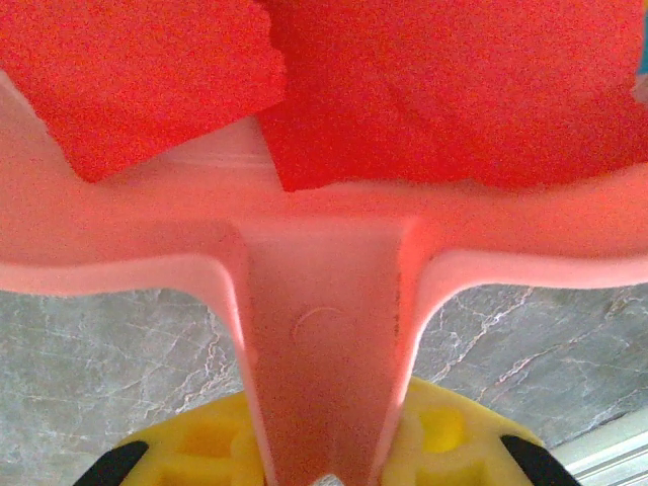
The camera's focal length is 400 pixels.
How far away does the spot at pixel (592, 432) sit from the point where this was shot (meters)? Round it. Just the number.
0.17

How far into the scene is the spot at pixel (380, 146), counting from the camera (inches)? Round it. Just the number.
3

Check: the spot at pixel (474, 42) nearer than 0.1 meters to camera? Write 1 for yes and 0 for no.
1

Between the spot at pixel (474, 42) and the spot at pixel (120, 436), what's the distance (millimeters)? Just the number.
164

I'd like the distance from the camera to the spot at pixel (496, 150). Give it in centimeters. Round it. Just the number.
7

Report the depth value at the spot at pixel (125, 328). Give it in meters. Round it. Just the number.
0.11

